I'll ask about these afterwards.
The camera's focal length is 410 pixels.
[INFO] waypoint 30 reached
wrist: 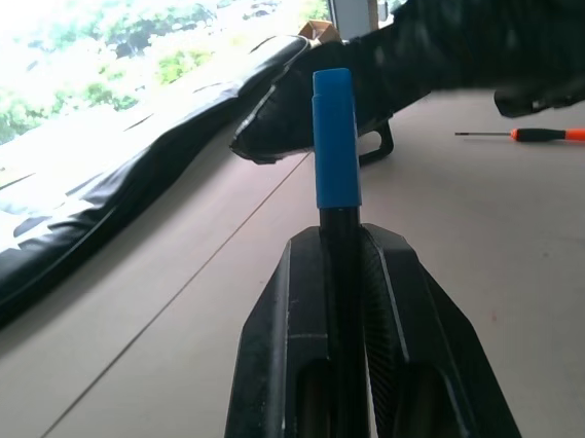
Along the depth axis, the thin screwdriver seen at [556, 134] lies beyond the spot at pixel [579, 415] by 6.1 inches.
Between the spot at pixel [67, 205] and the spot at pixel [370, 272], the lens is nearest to the spot at pixel [370, 272].
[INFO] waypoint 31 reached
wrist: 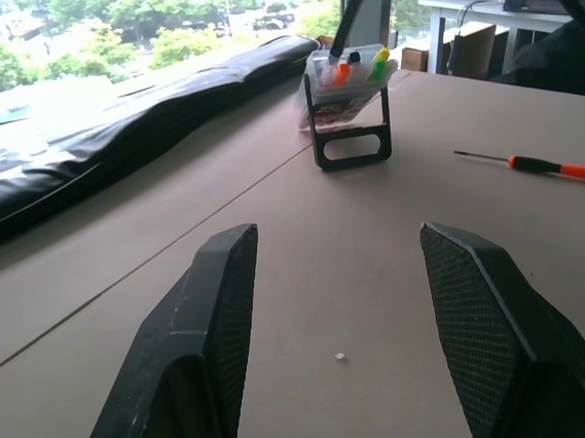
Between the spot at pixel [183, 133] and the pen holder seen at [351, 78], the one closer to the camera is the pen holder seen at [351, 78].
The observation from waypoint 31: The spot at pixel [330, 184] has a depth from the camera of 14.8 inches.
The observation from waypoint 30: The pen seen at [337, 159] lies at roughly 3.9 inches from the camera.
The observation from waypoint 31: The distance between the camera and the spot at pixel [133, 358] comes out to 2.5 inches.
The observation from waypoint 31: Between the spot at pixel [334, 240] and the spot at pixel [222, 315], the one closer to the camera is the spot at pixel [222, 315].
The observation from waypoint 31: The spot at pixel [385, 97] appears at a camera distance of 14.2 inches.
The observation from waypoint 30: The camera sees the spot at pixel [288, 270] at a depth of 3.0 inches.
